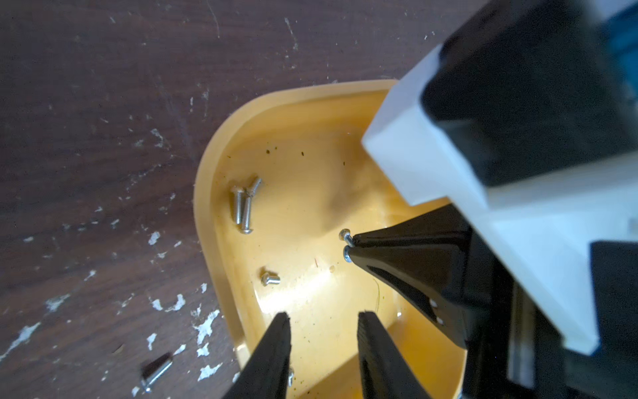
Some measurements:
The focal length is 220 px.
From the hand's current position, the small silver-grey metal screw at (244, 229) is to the left.
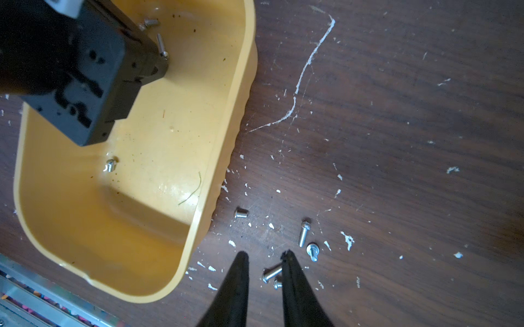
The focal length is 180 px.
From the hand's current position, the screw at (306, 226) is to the right.
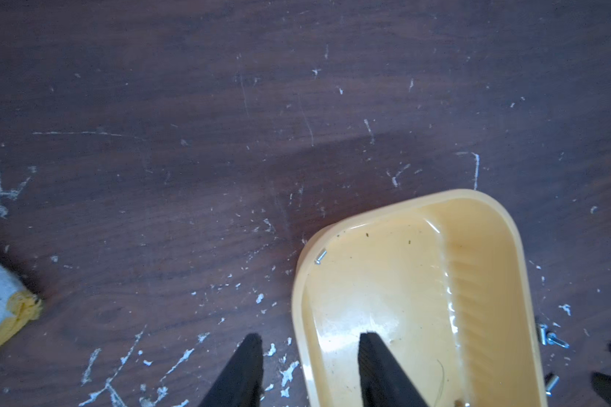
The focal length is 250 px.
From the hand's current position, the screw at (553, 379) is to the right.
